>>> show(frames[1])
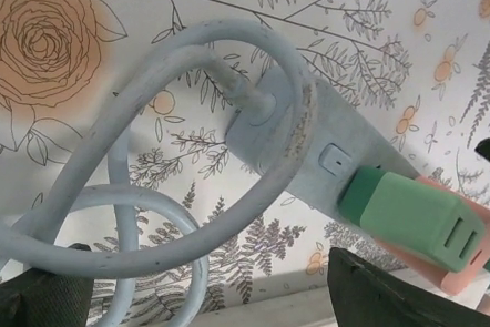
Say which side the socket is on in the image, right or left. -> right
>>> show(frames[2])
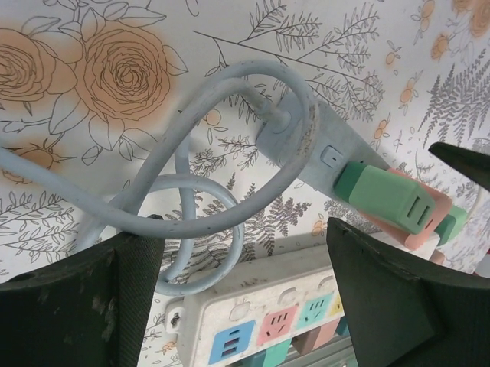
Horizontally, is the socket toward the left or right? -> right
